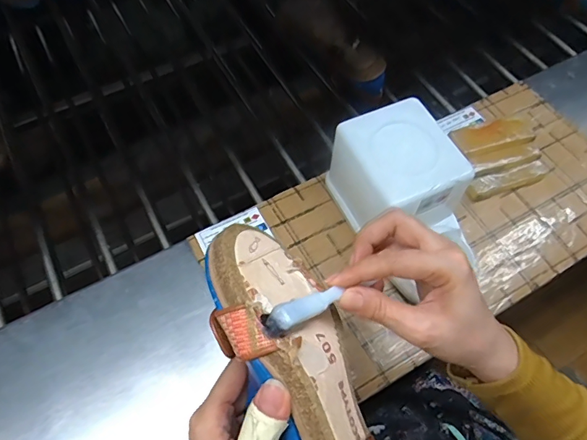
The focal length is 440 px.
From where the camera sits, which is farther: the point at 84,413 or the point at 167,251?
the point at 167,251

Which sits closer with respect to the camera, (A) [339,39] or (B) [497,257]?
(B) [497,257]

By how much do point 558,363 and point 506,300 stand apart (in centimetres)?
100.1

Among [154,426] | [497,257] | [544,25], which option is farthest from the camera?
[544,25]

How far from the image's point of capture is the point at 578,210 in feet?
1.633

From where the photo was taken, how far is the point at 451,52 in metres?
0.699

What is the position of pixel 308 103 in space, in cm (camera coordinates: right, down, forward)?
(3.6, -27.9, 104.2)

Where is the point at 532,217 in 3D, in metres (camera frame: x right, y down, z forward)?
(0.273, -0.003, 0.494)

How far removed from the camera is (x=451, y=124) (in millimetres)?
561

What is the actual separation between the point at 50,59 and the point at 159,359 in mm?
833

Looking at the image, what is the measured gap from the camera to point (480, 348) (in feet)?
0.884

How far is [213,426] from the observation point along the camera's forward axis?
266 mm

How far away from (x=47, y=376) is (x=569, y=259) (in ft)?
1.792

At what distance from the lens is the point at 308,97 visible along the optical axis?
1.037 meters

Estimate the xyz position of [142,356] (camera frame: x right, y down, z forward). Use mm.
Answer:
(-146, 133, 424)

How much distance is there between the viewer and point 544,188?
0.507 metres

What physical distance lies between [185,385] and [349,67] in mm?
464

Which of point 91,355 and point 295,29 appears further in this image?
point 295,29

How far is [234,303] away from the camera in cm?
24.8

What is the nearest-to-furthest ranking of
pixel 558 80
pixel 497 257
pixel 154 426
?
pixel 154 426 → pixel 497 257 → pixel 558 80

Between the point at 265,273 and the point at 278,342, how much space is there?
0.053 metres

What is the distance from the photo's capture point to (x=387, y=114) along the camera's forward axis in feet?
1.420

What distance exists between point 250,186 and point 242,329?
347 mm
